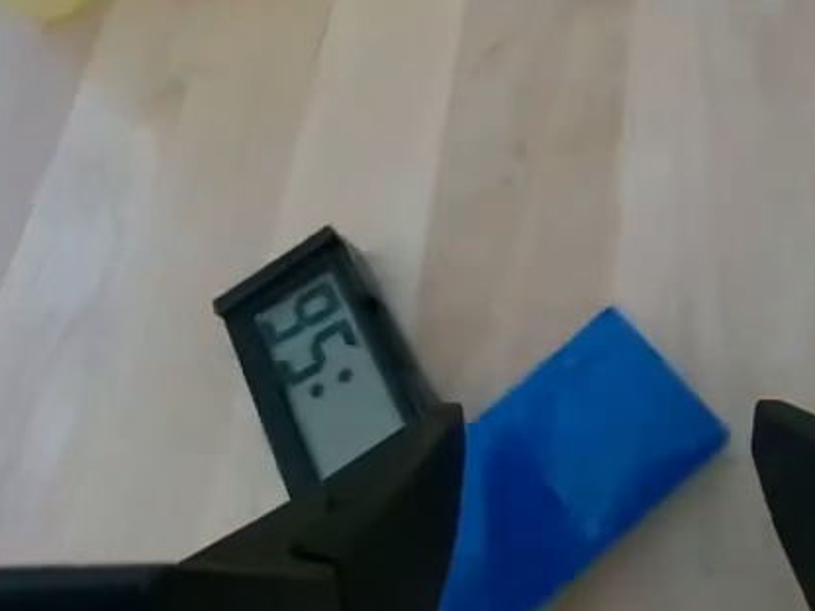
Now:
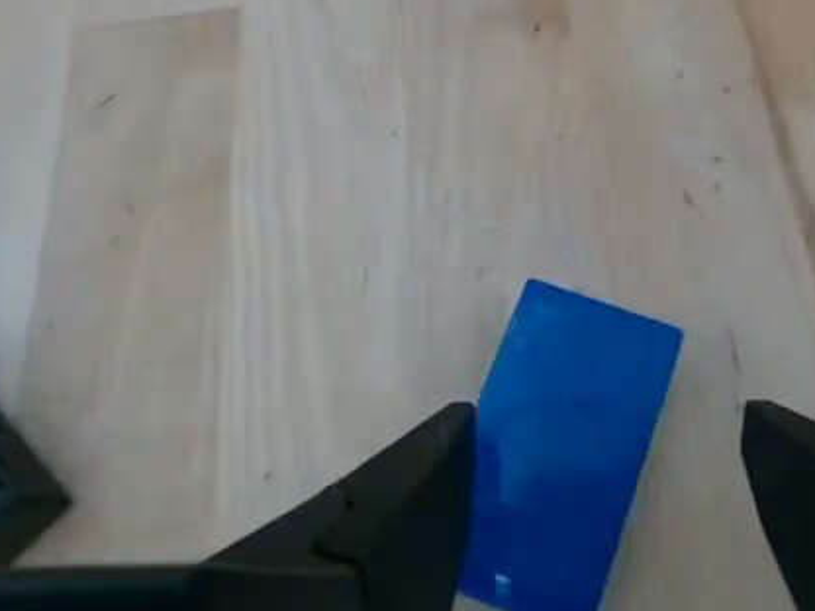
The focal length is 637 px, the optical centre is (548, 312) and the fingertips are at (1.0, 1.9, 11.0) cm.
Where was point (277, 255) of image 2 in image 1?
[670, 215]
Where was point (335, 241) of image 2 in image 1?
[734, 206]
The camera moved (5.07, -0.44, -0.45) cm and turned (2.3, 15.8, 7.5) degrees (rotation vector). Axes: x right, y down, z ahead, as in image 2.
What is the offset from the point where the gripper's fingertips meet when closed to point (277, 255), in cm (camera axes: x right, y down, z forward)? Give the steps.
Same point in image 1: (670, 215)
Lens distortion: small
With the camera's turn undone = (670, 215) rotated by (-2.3, -15.8, -7.5) degrees = (481, 239)
Disparity in x = 481 - 277 = 204 px
Pixels from centre = 481 - 548 = -67 px
Depth = (focal length * move right - pixels from centre * move ahead) / disparity = (637 * 5.07 - (-67) * (-0.45)) / 204 = (3229.59 - 30.15) / 204 = 3199.44 / 204 = 15.7 cm
Right of the camera = (x - centre x) * depth / focal length = (277 - 548) * 15.7 / 637 = -6.7 cm
Down from the camera = (y - centre y) * depth / focal length = (255 - 312) * 15.7 / 637 = -1.4 cm
From the fingertips = (right, down, depth) - fingertips = (-6.7, -1.4, 15.7) - (1.0, 1.9, 11.0) = (-7.7, -3.3, 4.7) cm
Between the fingers? no
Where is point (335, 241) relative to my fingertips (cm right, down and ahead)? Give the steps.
Same point in image 1: (734, 206)
Lens distortion: small
With the camera's turn undone = (734, 206) rotated by (-2.3, -15.8, -7.5) degrees = (540, 225)
Disparity in x = 540 - 335 = 205 px
Pixels from centre = 540 - 548 = -8 px
Depth = (focal length * move right - pixels from centre * move ahead) / disparity = (637 * 5.07 - (-8) * (-0.45)) / 205 = (3229.59 - 3.6) / 205 = 3225.99 / 205 = 15.7 cm
Right of the camera = (x - centre x) * depth / focal length = (335 - 548) * 15.7 / 637 = -5.2 cm
Down from the camera = (y - centre y) * depth / focal length = (241 - 312) * 15.7 / 637 = -1.7 cm
From the fingertips = (right, down, depth) - fingertips = (-5.2, -1.7, 15.7) - (1.0, 1.9, 11.0) = (-6.2, -3.6, 4.7) cm
Between the fingers? no
